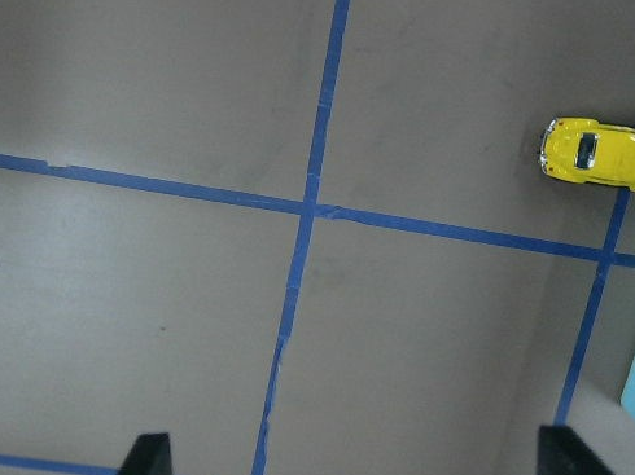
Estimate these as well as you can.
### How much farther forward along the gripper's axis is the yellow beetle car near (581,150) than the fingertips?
27.6 cm

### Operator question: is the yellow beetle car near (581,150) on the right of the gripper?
Yes

